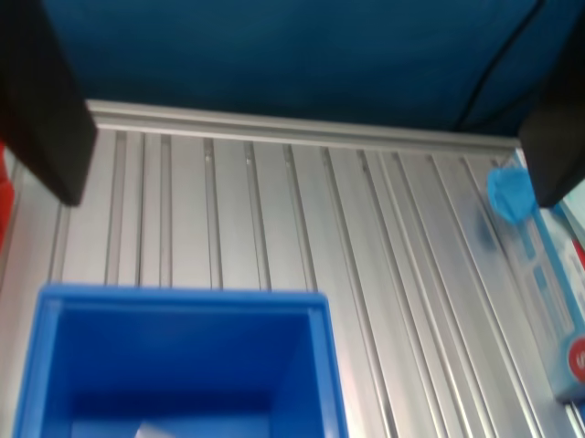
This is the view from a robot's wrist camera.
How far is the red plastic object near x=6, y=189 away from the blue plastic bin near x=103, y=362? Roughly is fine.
0.18 meters
